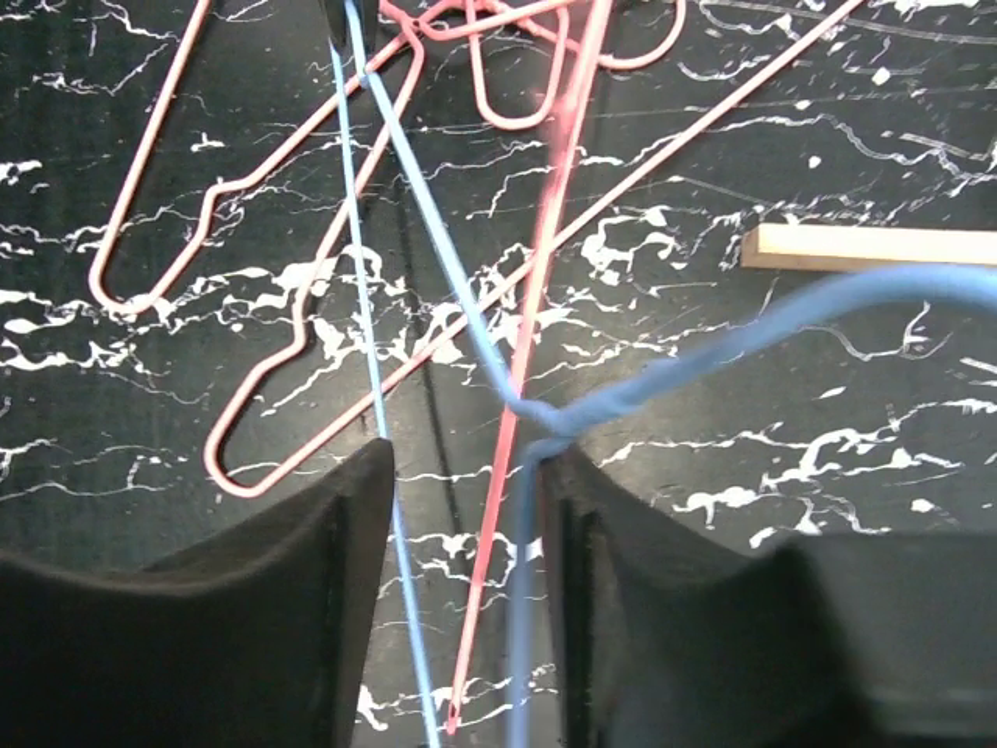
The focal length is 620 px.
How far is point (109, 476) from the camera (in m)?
0.287
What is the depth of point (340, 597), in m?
0.085
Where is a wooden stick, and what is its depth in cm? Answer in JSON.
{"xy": [773, 245], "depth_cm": 24.6}
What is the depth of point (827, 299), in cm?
26.5
